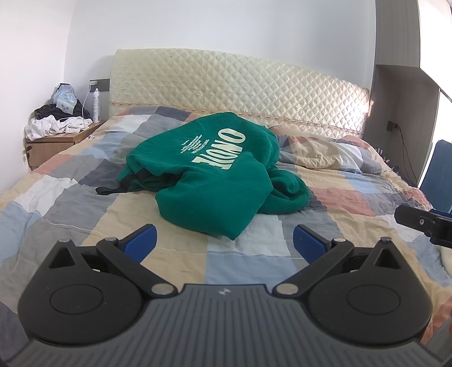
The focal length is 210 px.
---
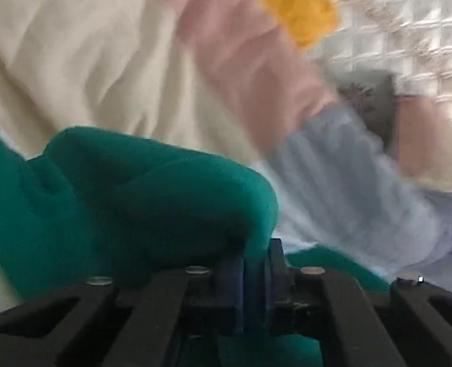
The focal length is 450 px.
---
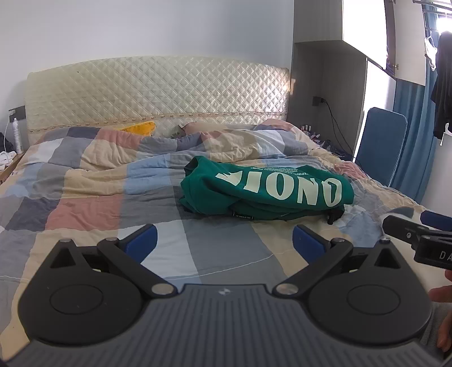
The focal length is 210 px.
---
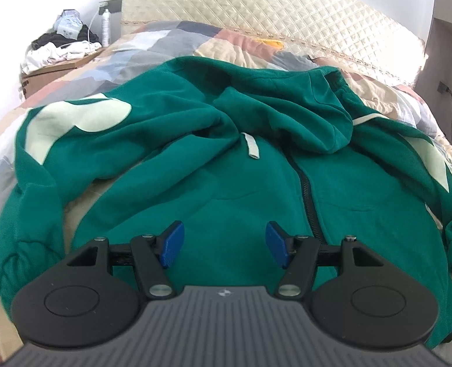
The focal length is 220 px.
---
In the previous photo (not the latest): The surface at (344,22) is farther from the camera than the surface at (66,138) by 26.0 cm.
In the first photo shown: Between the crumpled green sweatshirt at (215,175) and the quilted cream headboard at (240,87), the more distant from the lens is the quilted cream headboard.
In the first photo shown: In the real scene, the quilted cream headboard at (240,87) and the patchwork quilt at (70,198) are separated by 119.4 cm, point to point.
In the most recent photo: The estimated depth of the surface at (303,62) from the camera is 68.9 cm.
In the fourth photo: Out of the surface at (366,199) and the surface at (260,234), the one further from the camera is the surface at (366,199).
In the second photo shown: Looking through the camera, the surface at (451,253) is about 54.4 cm away.
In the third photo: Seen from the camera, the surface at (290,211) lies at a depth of 61.3 cm.
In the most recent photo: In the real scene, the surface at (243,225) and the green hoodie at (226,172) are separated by 8.6 cm, point to point.
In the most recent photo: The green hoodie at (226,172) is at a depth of 29.8 cm.
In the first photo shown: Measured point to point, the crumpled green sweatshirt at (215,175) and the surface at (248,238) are 19.3 cm apart.
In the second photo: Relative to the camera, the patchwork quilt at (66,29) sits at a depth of 31.2 cm.
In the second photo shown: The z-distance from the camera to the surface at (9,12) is 29.0 cm.
